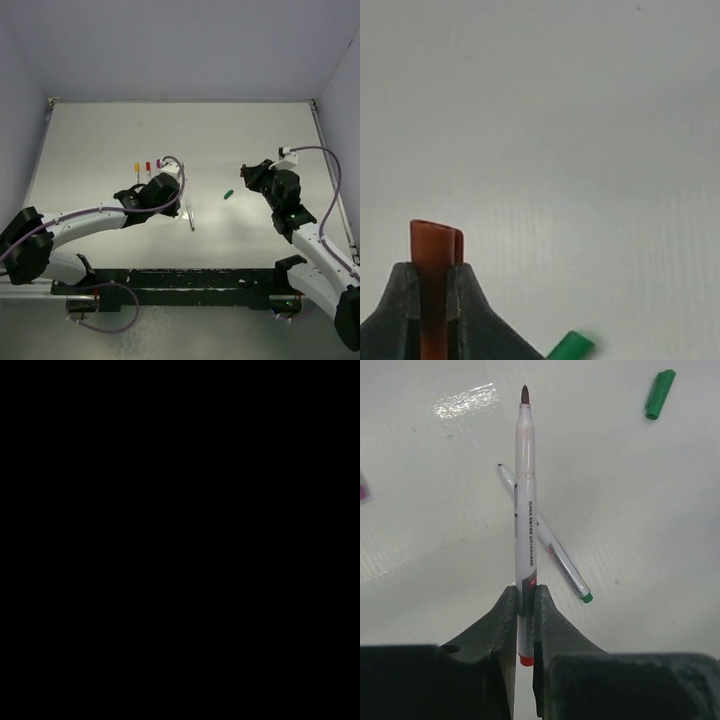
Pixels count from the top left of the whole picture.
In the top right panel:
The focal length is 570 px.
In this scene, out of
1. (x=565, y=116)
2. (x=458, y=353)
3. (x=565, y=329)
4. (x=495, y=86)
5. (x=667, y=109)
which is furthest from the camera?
(x=495, y=86)

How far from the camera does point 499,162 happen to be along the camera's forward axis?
1.116 feet

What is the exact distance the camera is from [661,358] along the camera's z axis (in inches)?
10.52

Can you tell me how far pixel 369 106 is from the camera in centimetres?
40.3

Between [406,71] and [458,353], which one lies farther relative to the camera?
[406,71]

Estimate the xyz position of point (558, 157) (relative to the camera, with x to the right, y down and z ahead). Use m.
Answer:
(0.009, -0.013, 0.325)

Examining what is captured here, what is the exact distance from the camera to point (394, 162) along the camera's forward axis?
374mm

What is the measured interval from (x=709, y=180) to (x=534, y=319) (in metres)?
0.11

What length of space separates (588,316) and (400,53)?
0.24 metres

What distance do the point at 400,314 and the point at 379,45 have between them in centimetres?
35.7

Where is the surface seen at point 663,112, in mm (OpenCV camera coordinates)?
(62, -34, 310)

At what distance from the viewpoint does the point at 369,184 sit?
377 millimetres

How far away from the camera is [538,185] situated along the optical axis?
0.32 metres

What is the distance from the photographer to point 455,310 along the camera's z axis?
0.346ft

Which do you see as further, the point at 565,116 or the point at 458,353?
the point at 565,116

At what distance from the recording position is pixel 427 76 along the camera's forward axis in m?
0.39

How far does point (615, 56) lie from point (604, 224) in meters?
0.10
